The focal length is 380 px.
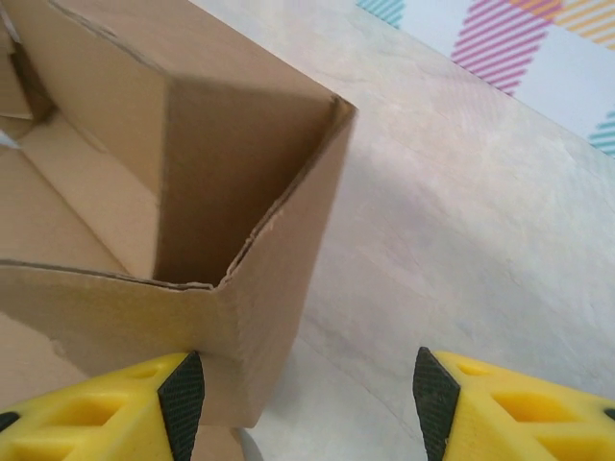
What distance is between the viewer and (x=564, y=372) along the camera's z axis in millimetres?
232

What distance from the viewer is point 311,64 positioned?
16.87 inches

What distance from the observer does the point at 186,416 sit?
0.270ft

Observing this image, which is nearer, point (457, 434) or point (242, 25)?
point (457, 434)

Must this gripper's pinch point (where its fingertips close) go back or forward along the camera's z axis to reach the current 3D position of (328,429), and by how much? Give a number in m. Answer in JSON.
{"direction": "forward", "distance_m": 0.116}

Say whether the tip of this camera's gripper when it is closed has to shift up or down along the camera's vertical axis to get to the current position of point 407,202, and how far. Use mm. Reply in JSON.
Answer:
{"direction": "up", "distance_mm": 60}

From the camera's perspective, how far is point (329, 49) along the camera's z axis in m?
0.451

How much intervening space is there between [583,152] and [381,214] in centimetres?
22.1

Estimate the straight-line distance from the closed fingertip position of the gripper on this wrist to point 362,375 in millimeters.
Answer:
148

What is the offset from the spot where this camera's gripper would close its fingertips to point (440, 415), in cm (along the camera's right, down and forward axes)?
(2.7, 0.3, -1.5)

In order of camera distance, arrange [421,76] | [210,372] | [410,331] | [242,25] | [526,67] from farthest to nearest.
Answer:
[242,25] → [421,76] → [526,67] → [410,331] → [210,372]

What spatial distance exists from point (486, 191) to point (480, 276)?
0.287 feet

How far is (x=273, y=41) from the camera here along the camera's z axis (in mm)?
457

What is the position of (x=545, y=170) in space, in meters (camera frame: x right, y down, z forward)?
(0.220, -0.056, 0.340)

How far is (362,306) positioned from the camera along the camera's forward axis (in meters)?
0.254

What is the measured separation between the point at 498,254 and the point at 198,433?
0.779 ft

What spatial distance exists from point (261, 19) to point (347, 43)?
0.121m

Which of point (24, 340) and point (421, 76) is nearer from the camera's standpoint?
point (24, 340)

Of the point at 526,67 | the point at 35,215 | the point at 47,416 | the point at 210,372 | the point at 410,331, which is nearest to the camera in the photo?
the point at 47,416

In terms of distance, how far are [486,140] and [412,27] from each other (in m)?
0.203

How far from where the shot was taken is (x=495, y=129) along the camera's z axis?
37.3cm

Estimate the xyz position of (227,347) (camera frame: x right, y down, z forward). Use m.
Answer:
(-0.018, 0.027, 0.089)

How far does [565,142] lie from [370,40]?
0.822 feet

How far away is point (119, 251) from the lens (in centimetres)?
25.6

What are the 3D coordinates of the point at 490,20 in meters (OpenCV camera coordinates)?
(0.195, -0.220, 0.389)

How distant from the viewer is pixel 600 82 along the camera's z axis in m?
0.336

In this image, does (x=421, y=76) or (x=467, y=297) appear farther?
(x=421, y=76)
